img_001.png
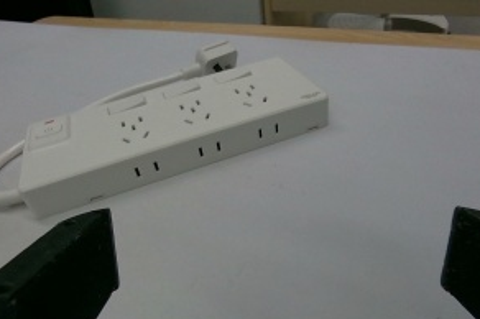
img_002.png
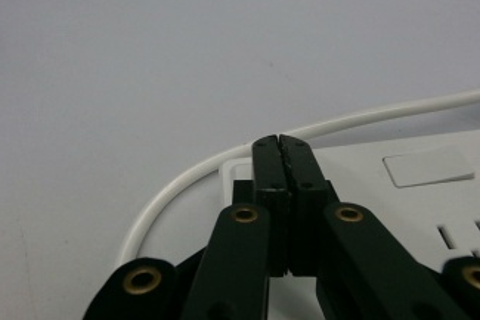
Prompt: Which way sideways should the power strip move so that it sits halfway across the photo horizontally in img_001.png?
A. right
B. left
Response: A

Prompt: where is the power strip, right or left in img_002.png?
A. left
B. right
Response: B

